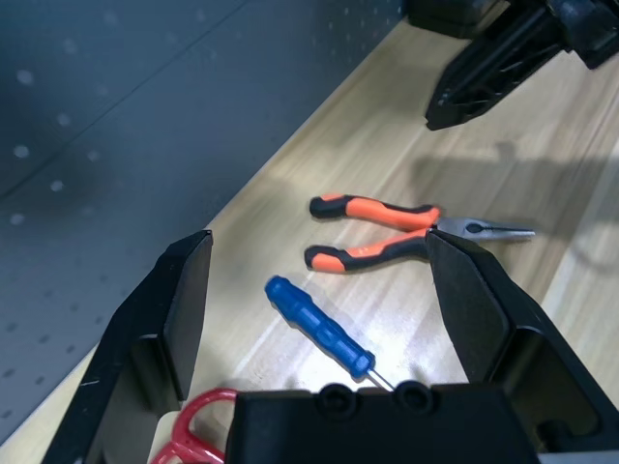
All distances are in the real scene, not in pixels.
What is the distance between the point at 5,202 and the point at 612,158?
400 mm

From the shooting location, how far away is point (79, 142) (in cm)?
19.9

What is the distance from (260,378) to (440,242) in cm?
17.1

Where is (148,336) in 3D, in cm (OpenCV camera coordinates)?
(-3.4, 2.1, 8.0)

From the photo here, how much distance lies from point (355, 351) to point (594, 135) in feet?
0.87

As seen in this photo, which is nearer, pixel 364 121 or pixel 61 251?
pixel 61 251

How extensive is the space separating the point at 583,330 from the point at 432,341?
0.294 ft

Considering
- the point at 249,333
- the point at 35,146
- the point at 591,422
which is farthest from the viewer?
the point at 249,333

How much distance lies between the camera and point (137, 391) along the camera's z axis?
0.259 feet

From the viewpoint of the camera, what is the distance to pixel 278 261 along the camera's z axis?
287 millimetres

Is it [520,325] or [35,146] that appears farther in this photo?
[35,146]

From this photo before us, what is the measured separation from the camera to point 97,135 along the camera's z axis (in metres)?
0.20

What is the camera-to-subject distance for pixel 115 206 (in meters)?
0.23

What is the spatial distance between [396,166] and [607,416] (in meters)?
0.27

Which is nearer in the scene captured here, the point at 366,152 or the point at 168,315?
the point at 168,315

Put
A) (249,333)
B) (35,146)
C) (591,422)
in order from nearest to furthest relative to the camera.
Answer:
(591,422) < (35,146) < (249,333)

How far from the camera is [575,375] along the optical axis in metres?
0.07

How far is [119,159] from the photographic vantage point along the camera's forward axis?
22.1 centimetres

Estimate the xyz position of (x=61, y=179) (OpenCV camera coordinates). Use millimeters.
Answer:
(-131, -29, 200)

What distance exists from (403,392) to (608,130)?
352 mm

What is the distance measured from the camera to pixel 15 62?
165 millimetres

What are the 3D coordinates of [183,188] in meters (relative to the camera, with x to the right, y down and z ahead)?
(-0.089, -0.032, 0.268)

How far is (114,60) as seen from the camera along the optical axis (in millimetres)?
196
